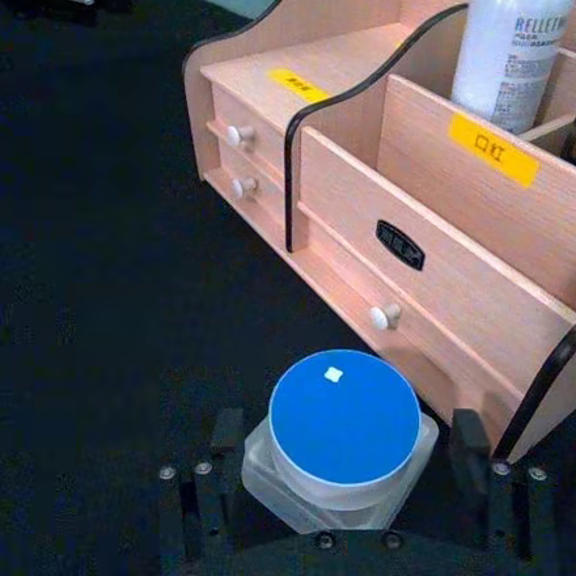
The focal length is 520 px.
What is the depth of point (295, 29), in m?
0.351
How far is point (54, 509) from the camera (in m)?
0.209
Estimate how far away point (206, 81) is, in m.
0.332
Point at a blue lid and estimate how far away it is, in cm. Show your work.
Position in the image: (343, 409)
Opposite edges: (270, 416), (419, 416)
Apparent span = 419 − 270 = 149 px
True span ≈ 5.1 cm
Depth = focal length × true span ÷ apparent span = 520 × 5.1 ÷ 149 = 17.8 cm
